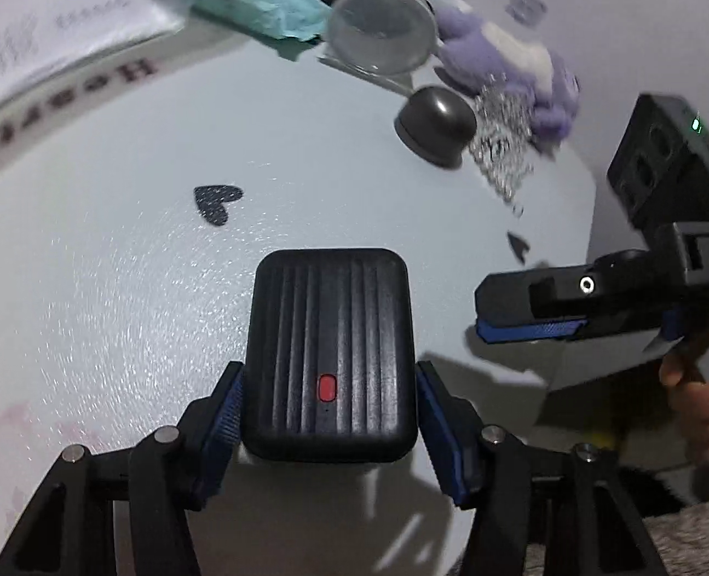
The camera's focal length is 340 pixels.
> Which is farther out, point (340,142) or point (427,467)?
point (340,142)
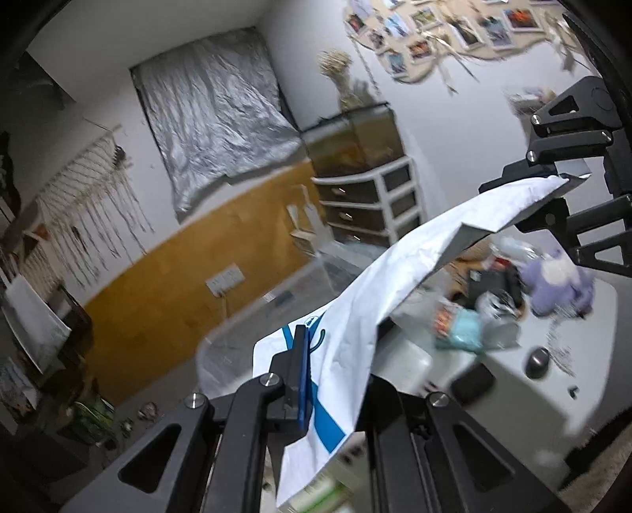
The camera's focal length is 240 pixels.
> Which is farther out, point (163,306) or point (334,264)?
point (163,306)
